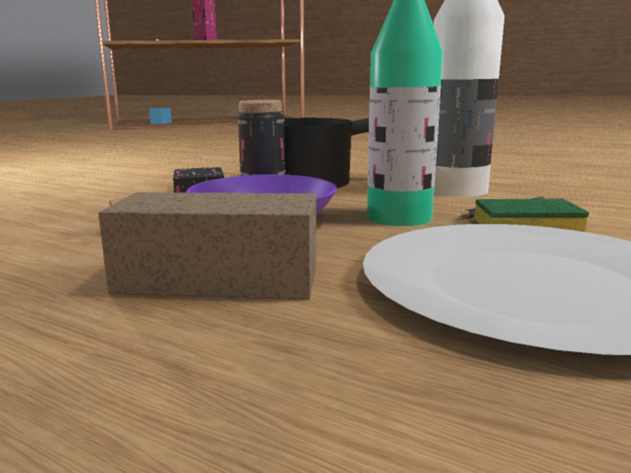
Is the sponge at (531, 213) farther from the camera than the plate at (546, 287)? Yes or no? Yes
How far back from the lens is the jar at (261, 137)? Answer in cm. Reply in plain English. About 69.4 cm.
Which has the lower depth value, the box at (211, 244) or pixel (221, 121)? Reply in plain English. The box at (211, 244), I think.
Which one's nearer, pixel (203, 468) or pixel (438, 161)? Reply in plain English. The nearer one is pixel (203, 468).
